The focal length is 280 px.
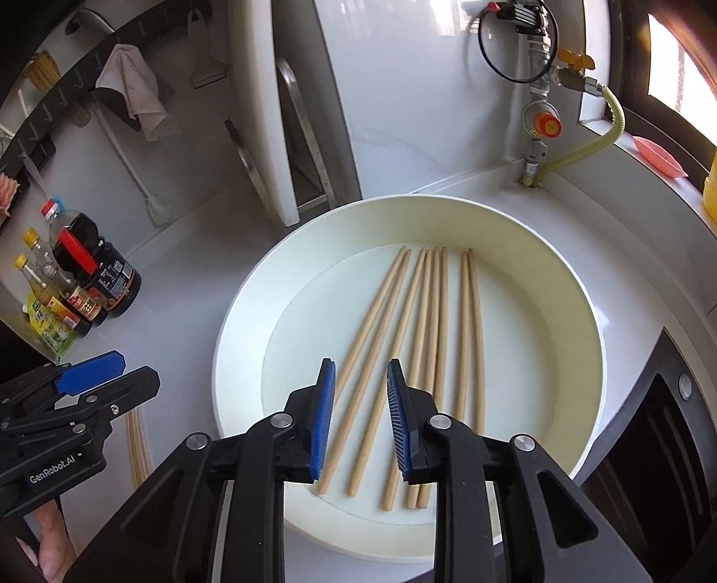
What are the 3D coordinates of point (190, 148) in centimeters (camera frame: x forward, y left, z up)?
(34.4, 28.6, 26.4)

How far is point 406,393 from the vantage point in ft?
0.305

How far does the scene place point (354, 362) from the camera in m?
0.226

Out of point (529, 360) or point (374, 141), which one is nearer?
point (529, 360)

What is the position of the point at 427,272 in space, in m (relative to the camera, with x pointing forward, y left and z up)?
(0.258, -0.065, 0.032)

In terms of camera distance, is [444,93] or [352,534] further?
[444,93]

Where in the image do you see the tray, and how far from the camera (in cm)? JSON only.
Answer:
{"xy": [574, 287], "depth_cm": 16.8}

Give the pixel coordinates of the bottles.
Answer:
(90, 278)

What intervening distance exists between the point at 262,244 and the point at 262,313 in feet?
0.577

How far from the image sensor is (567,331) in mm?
178

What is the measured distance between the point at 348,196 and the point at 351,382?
8.30 inches

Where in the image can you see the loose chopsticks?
(139, 449)

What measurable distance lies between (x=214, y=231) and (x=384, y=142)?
0.340 meters

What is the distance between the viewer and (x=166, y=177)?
354 mm

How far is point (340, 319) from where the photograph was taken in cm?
25.2

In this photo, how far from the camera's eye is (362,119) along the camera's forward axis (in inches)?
8.70

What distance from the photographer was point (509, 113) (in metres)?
0.278

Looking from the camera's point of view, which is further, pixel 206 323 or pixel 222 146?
pixel 222 146

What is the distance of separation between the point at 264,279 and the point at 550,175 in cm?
43.9

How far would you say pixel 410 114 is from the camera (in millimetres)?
236
